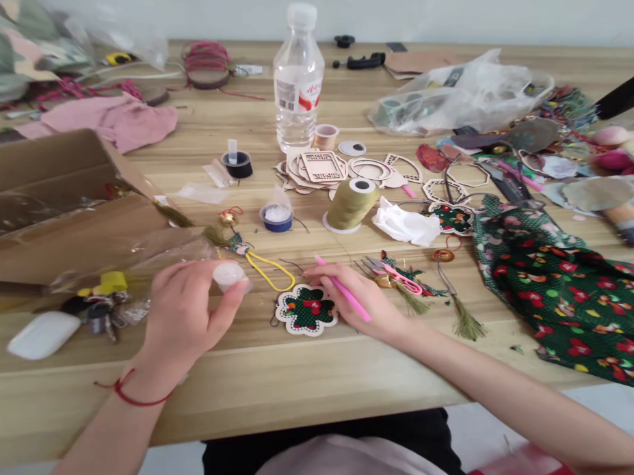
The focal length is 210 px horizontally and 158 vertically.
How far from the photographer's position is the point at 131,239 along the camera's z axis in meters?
0.22

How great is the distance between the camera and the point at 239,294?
192 millimetres

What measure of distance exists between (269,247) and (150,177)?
0.907 ft

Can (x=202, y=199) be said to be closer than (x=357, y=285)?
No

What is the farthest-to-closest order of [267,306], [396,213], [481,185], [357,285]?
[481,185]
[396,213]
[267,306]
[357,285]

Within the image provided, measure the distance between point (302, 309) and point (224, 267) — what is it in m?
0.15

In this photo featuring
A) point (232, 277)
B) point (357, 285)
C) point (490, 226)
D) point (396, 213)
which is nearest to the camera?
point (232, 277)

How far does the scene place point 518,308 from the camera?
11.97 inches

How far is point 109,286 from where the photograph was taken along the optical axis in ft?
0.84

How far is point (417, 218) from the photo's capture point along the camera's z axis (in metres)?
0.35

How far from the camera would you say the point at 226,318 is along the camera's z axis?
0.19 m

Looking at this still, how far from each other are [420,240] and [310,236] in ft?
0.55

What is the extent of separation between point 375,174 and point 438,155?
171 millimetres

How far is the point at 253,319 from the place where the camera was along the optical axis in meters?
0.27

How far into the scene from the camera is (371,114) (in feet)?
1.60

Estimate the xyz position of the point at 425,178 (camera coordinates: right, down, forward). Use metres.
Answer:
(0.202, -0.148, 0.418)

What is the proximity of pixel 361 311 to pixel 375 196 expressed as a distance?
0.17 metres

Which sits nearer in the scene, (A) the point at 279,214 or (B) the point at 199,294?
(B) the point at 199,294

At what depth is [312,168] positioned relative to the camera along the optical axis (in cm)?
34.7

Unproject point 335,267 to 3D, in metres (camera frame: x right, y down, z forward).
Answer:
(0.020, 0.045, 0.239)

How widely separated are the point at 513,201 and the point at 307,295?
1.409 ft

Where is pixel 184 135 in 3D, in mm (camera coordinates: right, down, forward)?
(-273, -275, 417)

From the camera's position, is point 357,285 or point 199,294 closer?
point 199,294
